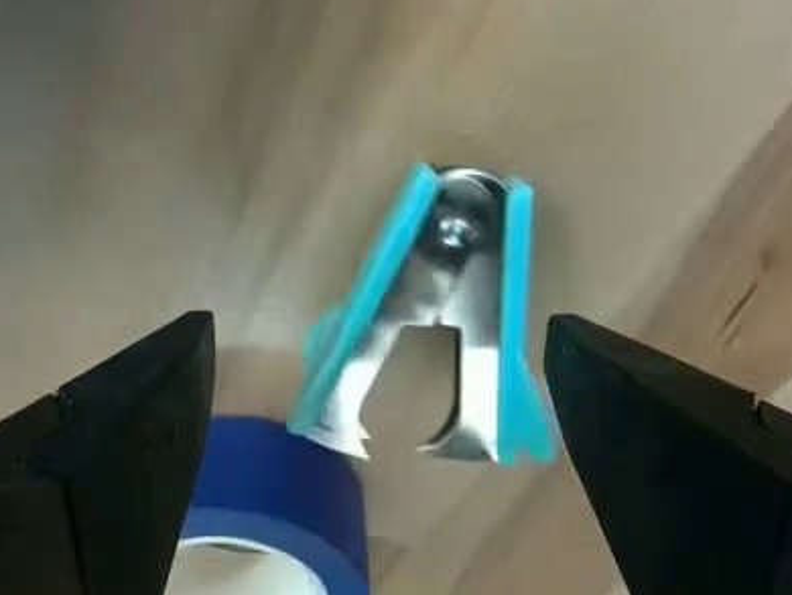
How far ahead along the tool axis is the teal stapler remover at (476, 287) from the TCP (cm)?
1.4 cm.
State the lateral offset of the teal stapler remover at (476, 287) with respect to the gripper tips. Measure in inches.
Something like 0.7 in right.
